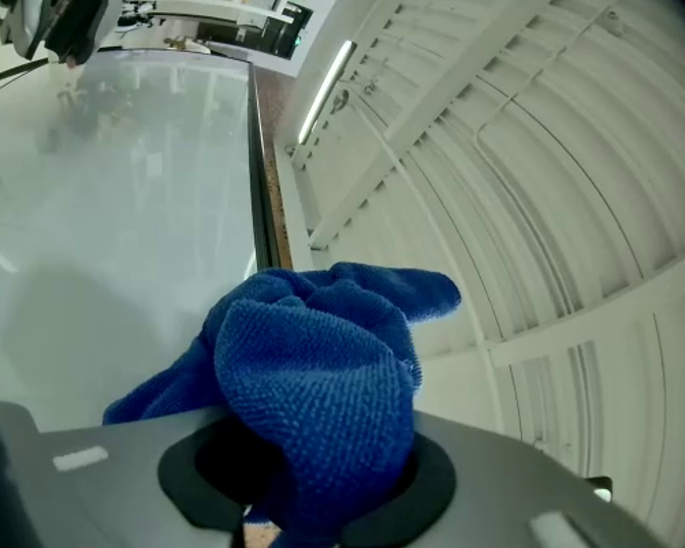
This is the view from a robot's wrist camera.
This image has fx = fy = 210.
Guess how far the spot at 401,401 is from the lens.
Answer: 0.06 m
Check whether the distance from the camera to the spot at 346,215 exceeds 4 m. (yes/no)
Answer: no
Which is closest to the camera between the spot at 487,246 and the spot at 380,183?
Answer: the spot at 487,246
